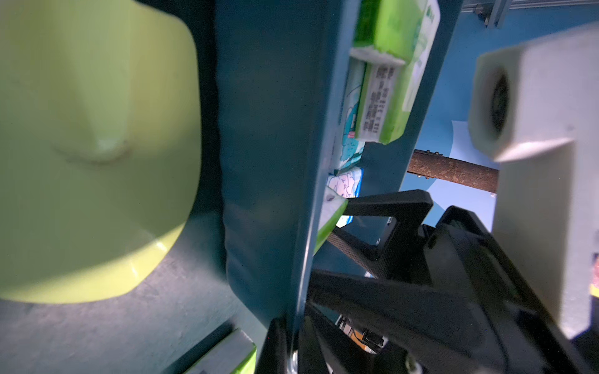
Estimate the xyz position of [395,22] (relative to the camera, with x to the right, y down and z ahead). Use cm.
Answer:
(4.0, -6.6, 8.4)

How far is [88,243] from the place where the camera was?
0.07 m

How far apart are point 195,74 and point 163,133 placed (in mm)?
24

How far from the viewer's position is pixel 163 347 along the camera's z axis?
0.12 metres

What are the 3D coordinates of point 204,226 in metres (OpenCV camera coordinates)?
(-0.049, 0.013, 0.113)

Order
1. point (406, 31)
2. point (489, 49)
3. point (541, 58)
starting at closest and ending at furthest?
point (541, 58)
point (406, 31)
point (489, 49)

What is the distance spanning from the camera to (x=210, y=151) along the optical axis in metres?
0.10

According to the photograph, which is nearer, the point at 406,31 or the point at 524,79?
the point at 524,79

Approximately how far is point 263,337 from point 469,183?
59.5 centimetres

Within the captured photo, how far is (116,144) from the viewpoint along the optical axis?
0.06 meters

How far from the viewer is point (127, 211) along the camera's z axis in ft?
0.25

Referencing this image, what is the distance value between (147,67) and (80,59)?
16mm

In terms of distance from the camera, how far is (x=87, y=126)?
0.06 metres

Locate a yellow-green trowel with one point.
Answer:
[97, 146]

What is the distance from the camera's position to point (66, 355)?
80mm

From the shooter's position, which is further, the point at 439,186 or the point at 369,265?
the point at 439,186

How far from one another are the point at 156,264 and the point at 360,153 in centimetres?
16.4

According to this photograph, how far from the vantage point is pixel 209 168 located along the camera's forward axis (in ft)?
0.34
